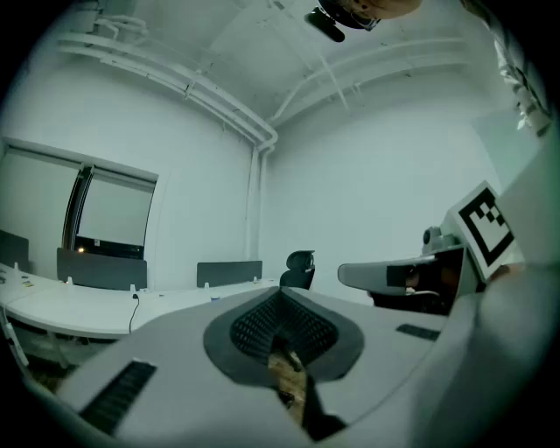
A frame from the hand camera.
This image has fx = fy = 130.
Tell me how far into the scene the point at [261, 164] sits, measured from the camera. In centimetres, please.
Approx. 206.3 centimetres.
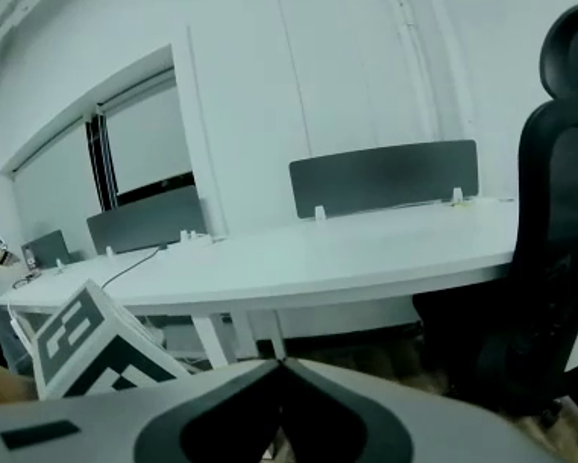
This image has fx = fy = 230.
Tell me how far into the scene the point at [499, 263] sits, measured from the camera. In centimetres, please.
Approx. 34.6 centimetres.
